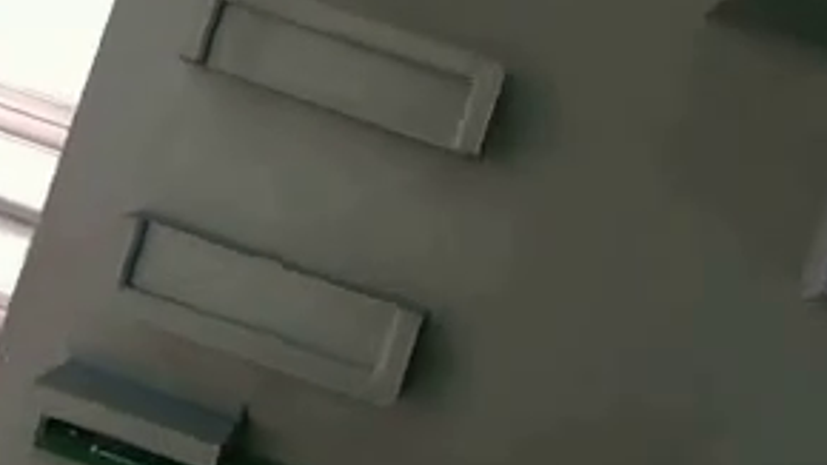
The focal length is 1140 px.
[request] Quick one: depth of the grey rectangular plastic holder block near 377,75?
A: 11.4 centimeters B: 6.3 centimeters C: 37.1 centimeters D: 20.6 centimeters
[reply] D: 20.6 centimeters
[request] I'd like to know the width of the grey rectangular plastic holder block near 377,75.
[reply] 1.8 centimeters
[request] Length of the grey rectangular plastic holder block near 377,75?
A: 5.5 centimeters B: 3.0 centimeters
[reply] A: 5.5 centimeters
